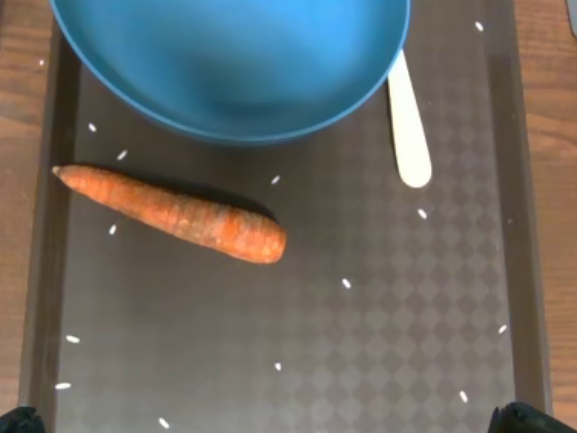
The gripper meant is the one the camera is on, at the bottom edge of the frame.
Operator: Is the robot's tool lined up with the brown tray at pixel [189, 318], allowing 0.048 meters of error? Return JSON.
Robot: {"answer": false}
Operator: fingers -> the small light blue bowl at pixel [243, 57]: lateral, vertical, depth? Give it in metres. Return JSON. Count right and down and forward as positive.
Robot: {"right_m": -0.014, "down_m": -0.046, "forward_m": 0.265}
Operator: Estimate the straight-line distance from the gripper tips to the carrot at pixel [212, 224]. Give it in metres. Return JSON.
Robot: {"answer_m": 0.181}
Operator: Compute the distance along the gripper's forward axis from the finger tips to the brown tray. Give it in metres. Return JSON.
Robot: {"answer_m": 0.165}
